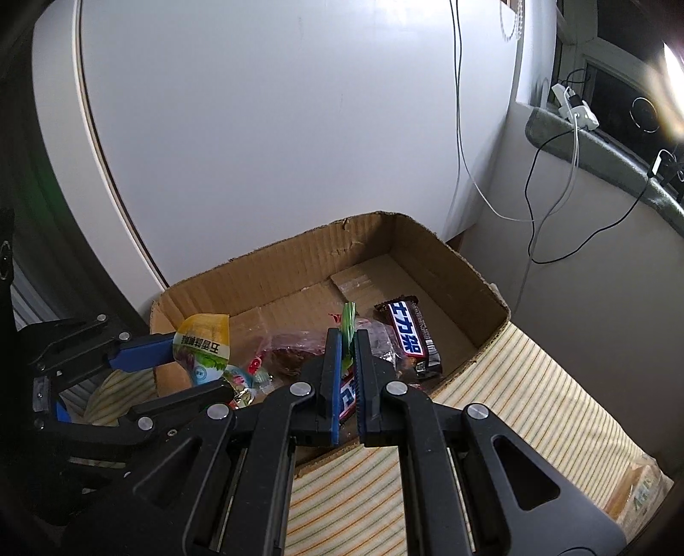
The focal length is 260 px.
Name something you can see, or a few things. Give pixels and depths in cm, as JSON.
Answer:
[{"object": "open cardboard box", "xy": [278, 274], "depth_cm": 24.6}, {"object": "white curved panel", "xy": [257, 128], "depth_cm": 18.5}, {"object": "striped cloth", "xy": [535, 385], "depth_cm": 18.6}, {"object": "thin green packet", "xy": [349, 321], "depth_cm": 12.1}, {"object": "brown chocolate bar", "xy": [413, 338], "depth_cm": 20.3}]

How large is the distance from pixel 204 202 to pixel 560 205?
57.4 cm

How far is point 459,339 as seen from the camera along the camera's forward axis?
0.227 m

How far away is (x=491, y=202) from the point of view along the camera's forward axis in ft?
1.712

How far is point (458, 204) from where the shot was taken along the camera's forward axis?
470 mm

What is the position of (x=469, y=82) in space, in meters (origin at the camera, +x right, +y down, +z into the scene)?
(0.185, -0.276, 0.282)

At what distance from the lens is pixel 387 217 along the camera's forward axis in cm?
27.1

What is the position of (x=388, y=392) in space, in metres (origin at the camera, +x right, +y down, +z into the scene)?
(0.014, 0.039, 0.077)

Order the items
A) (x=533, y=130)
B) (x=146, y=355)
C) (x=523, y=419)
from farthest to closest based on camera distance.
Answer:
(x=533, y=130) → (x=523, y=419) → (x=146, y=355)

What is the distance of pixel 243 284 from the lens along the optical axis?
0.230 metres

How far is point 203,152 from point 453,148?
351 millimetres

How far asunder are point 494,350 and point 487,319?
0.157 ft

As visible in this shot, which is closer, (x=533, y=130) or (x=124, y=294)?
(x=124, y=294)

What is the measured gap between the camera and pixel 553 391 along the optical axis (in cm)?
17.7

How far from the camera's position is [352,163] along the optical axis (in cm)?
26.8

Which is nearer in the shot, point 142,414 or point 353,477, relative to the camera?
point 142,414

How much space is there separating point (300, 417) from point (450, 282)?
20.3cm

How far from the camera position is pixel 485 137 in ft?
1.281
